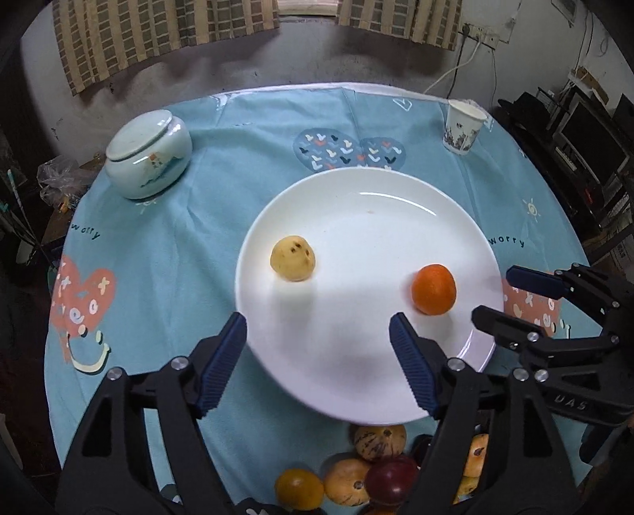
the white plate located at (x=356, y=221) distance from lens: 25.8 centimetres.
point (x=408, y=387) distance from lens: 17.1 centimetres.
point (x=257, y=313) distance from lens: 19.3 centimetres.
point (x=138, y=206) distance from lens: 26.7 centimetres.
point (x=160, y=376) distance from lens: 6.1 centimetres.
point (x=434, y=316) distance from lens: 20.6 centimetres.
